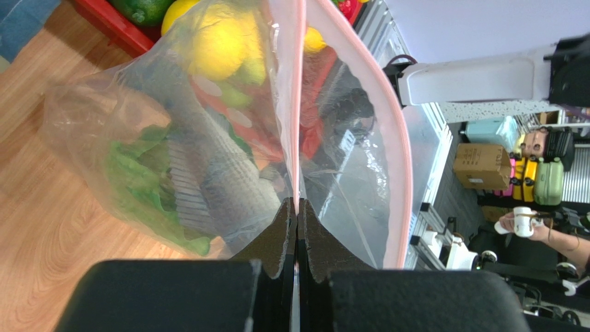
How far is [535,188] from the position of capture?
3.32 metres

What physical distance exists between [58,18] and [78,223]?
8.37 inches

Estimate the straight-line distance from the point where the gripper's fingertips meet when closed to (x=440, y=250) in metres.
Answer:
0.97

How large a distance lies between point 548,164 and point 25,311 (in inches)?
168.67

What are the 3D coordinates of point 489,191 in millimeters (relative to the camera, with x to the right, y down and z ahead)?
(2337, 272, 3649)

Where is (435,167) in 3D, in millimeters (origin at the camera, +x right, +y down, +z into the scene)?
(436, -4, 955)

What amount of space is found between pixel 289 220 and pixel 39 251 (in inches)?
12.75

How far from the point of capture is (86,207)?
0.32m

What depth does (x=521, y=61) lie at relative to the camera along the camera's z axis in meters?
0.40

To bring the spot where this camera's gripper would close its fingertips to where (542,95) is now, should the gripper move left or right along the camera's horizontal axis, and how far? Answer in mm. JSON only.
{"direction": "right", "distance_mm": 318}

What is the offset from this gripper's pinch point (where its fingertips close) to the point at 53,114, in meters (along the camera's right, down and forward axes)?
(-0.247, -0.074, 0.148)

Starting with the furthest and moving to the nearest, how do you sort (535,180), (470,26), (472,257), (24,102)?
1. (535,180)
2. (472,257)
3. (470,26)
4. (24,102)

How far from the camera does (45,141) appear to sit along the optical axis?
29.8 cm

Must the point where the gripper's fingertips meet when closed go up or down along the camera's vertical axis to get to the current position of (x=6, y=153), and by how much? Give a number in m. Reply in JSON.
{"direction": "up", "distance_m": 0.034}

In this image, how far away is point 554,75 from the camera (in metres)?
0.36

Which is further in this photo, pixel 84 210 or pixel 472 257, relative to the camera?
pixel 472 257

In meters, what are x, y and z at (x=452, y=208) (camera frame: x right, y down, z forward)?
(1.676, 0.428, 3.247)

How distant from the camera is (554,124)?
343.4cm

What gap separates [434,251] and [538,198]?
10.910 ft

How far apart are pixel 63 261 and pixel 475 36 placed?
0.87 metres

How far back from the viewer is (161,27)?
275 millimetres

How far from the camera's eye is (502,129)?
3.03 meters

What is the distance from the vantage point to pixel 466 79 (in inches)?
17.69

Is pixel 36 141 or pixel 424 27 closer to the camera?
pixel 36 141

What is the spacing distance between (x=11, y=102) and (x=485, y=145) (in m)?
3.67

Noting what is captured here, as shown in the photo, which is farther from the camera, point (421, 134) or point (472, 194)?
point (472, 194)

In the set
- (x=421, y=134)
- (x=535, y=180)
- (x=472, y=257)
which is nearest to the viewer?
(x=421, y=134)
